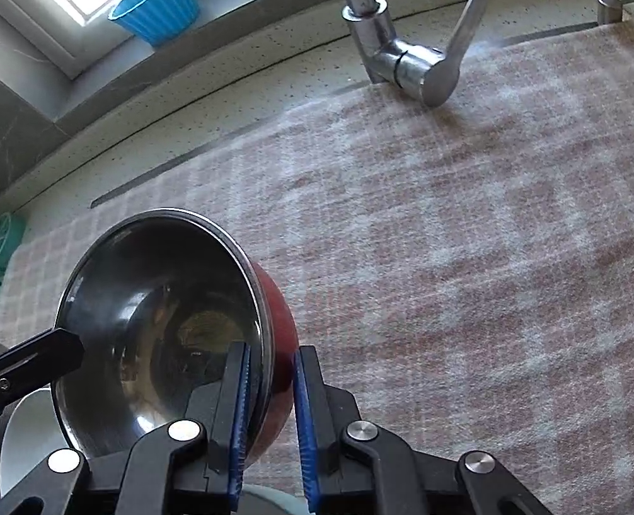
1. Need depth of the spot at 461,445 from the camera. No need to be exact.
19 centimetres
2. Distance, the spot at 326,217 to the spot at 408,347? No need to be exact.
11 centimetres
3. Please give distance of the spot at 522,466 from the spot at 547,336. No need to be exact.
7 centimetres
